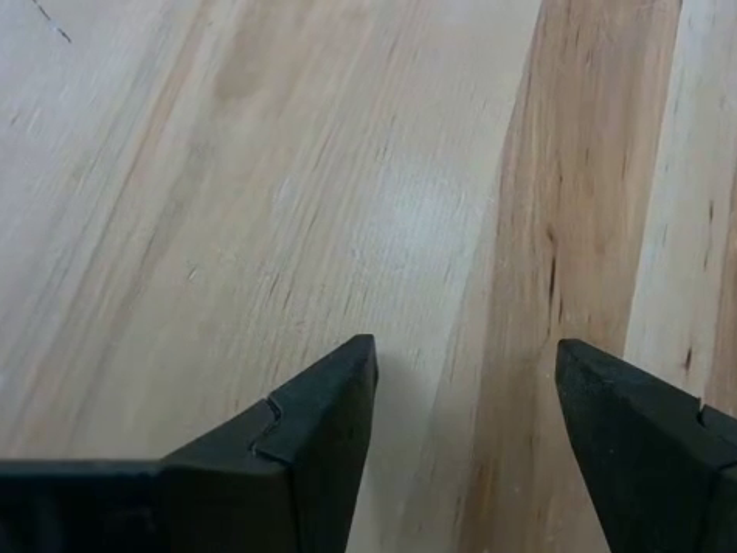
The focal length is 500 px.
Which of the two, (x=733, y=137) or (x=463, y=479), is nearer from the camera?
(x=463, y=479)

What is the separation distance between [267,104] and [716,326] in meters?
0.13

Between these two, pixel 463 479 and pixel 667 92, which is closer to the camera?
pixel 463 479

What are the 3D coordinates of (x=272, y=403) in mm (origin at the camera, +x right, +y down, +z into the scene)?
(-14, 19, 76)

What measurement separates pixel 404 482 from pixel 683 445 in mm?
61

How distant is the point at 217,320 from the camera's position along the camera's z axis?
0.358 ft

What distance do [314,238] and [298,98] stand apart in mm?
35

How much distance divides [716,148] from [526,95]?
0.201ft

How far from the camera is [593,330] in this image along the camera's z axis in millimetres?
120

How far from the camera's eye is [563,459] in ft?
0.37

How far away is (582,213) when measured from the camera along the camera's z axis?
0.13m

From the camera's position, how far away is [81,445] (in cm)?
10.0

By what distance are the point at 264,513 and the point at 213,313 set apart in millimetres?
63

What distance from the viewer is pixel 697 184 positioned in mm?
135

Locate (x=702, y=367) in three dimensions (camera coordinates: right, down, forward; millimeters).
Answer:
(87, 24, 122)

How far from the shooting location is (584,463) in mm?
89

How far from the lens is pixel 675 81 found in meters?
0.14

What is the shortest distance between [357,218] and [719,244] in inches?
4.00

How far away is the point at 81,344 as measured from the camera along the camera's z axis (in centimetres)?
10.5

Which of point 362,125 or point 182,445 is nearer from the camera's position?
point 182,445

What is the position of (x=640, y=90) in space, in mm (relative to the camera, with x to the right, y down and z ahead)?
(79, -54, 139)
